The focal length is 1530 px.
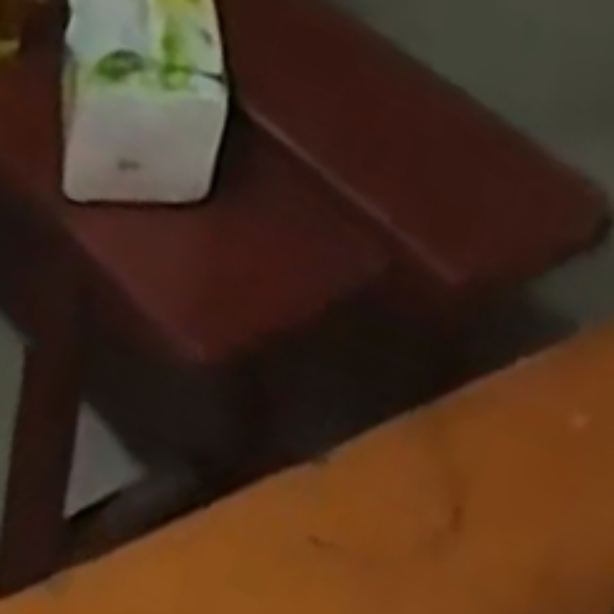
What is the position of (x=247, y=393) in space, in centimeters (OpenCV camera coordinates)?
(-4.1, 5.9, 105.6)

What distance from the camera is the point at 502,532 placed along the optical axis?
539mm

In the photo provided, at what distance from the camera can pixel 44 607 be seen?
467 mm

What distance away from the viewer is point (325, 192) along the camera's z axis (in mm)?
993

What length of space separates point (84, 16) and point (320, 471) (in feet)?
1.56

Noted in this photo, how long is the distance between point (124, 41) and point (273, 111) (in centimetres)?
22.6

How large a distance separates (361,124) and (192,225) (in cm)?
19.1

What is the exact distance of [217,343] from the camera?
1.03 meters

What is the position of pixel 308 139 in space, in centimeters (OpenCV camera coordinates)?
(0.1, -12.2, 110.9)

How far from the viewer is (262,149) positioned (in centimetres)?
96.5

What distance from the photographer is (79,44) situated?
3.013ft

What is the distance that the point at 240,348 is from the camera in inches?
40.74

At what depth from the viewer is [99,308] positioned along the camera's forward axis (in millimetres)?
986

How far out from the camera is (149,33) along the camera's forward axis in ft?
3.01

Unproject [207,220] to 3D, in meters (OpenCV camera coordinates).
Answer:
(-0.063, -0.055, 0.972)
